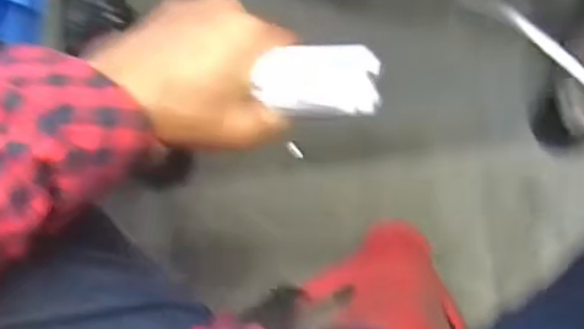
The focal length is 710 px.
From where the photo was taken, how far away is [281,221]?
2.610ft

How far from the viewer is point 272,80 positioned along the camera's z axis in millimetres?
358

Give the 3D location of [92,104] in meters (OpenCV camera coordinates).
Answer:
(-0.093, -0.028, 0.326)

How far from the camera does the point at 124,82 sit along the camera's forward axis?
0.341 metres

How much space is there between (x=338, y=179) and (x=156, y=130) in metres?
0.460

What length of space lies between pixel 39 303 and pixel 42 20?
51.1 cm

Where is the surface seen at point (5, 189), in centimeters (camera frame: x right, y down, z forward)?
(-12.5, 1.1, 30.7)

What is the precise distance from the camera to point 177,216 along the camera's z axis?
0.791 meters

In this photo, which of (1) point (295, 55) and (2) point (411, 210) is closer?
(1) point (295, 55)

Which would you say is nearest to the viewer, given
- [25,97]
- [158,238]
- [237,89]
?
[25,97]

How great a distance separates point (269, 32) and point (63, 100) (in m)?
0.108

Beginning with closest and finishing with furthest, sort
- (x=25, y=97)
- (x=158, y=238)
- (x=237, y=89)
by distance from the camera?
1. (x=25, y=97)
2. (x=237, y=89)
3. (x=158, y=238)

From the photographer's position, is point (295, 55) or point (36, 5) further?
point (36, 5)

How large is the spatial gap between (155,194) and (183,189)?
0.031 metres

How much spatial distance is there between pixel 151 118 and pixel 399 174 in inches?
19.05

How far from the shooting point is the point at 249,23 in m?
0.359

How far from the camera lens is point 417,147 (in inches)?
30.78

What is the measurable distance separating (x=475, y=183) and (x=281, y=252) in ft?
0.753

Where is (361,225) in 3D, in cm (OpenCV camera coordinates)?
(7.6, 6.7, 78.1)

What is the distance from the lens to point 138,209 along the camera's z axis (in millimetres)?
786

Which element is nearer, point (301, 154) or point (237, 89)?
point (237, 89)

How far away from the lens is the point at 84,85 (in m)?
0.331

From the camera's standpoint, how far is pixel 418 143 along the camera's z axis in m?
0.781
